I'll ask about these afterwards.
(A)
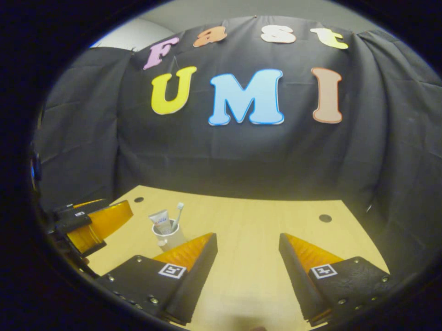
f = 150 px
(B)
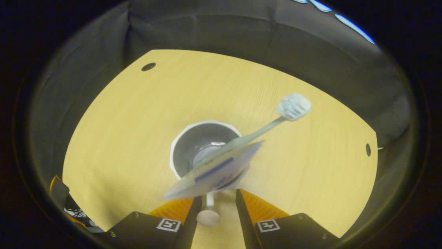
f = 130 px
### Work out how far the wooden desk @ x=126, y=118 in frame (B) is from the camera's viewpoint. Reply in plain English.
Roughly 0.253 m.

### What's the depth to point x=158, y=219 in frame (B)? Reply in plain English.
About 0.060 m from the camera.

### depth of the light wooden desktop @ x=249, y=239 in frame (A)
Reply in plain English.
The light wooden desktop @ x=249, y=239 in frame (A) sits about 0.410 m away.

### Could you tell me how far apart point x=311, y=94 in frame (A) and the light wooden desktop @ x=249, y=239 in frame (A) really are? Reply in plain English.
Roughly 0.701 m.

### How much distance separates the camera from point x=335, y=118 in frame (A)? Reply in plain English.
Maybe 0.475 m.

